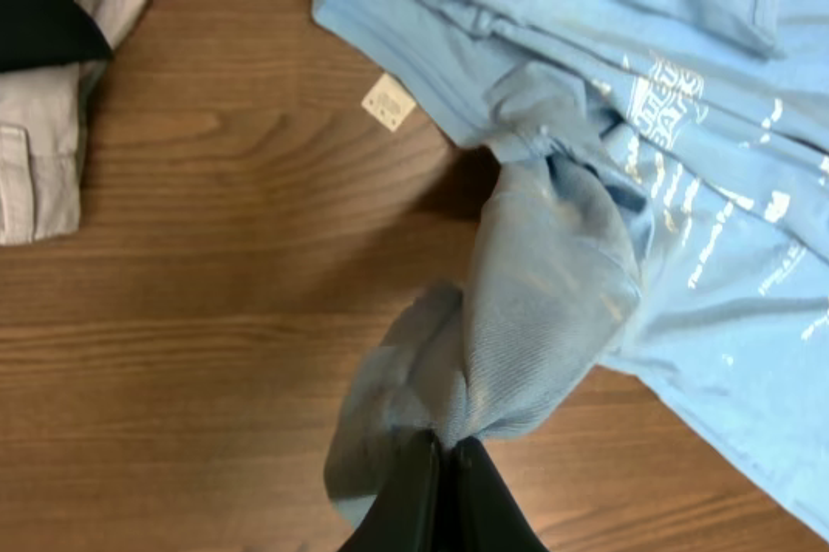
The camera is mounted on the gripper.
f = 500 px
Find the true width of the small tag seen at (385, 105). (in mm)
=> approximately 27 mm
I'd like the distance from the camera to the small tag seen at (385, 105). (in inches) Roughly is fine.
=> approximately 12 in
